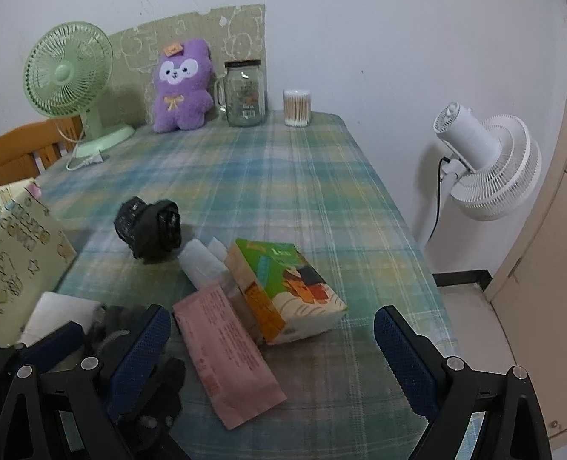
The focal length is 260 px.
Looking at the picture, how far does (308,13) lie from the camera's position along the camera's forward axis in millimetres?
438

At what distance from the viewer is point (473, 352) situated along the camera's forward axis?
78.2 centimetres

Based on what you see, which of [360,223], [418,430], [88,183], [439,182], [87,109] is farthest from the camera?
[439,182]

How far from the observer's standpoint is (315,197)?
0.948 ft

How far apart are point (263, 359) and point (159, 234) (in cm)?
12.6

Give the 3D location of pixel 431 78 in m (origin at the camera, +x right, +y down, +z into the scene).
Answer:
(0.385, -0.391, 0.514)

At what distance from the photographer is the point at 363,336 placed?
15.8 centimetres

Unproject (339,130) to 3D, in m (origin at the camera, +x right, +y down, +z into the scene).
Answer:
(0.109, -0.193, 0.478)

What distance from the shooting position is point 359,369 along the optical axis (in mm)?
140

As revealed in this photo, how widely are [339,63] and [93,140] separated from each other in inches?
24.22

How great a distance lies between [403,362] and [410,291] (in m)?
0.12

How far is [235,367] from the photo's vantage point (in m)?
0.13

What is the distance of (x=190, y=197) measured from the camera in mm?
293

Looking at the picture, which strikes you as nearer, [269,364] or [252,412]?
[252,412]

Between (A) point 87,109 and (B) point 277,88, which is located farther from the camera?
(B) point 277,88

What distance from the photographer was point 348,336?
160 millimetres

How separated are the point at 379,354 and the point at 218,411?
10.5 cm

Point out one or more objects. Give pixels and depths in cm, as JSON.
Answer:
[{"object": "colourful tissue pack", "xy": [287, 291], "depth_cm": 14.0}, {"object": "pink packet", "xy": [227, 355], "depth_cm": 13.5}]
